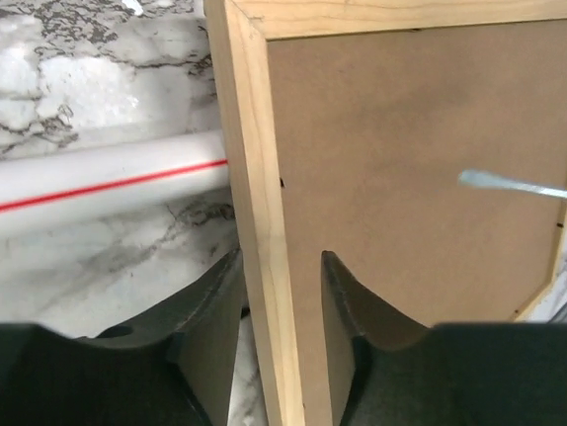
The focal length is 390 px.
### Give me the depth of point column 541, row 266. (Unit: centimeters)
45.6 cm

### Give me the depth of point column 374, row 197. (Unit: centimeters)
21.7 cm

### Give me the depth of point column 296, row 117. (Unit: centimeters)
16.7 cm

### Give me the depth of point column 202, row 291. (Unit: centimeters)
10.3 cm

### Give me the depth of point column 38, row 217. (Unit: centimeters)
12.7 cm

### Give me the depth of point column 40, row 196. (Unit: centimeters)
12.6 cm

